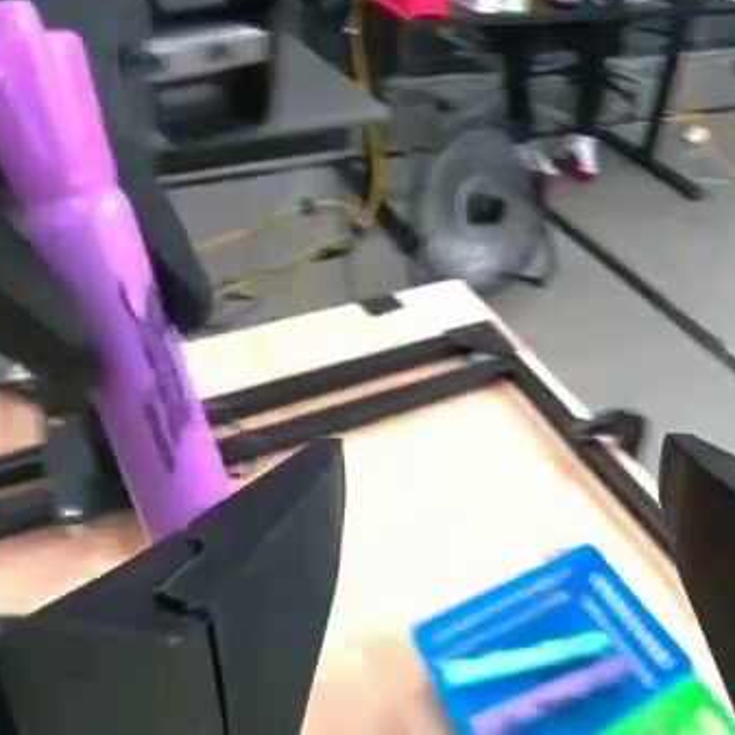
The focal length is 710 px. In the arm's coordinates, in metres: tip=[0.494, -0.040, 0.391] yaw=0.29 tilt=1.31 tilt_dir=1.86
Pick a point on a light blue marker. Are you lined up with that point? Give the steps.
Light blue marker: at (522, 664)
Going straight down, the gripper lands: below the picture
Gap right in the picture ~ 0.049 m
Gap up in the picture ~ 0.191 m
Picture right, in the arm's axes = (cos(yaw), sin(yaw)) = (cos(0.29), sin(0.29)) = (0.958, 0.286)
Picture up, in the arm's axes = (-sin(yaw), cos(yaw)) = (-0.286, 0.958)
Move = gap right * picture right + gap up * picture up = 0.049 * (0.958, 0.286) + 0.191 * (-0.286, 0.958) = (-0.008, 0.197) m
Goal = tip + move = (0.494, -0.040) + (-0.008, 0.197) = (0.486, 0.157) m
Distance to move = sqrt((-0.008)**2 + 0.197**2) = 0.197 m
Lined up (within 0.02 m)? 0.197 >= 0.02, so no
